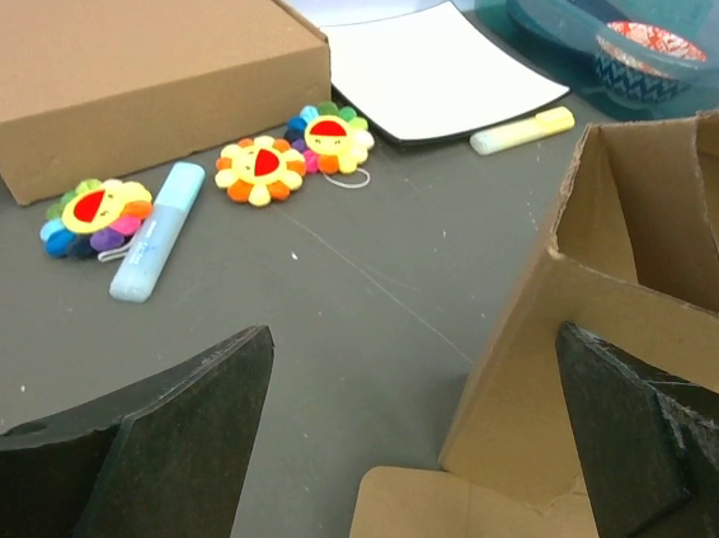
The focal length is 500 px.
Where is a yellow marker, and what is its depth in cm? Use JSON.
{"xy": [553, 121], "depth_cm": 47.7}
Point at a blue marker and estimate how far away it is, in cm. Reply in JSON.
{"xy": [136, 278], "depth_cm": 30.1}
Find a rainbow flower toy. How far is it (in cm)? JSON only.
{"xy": [93, 221], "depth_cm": 31.8}
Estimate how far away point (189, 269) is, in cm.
32.6
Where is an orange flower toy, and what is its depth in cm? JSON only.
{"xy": [259, 170], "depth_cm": 36.9}
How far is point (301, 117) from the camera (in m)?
0.416
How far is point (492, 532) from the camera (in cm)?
24.5
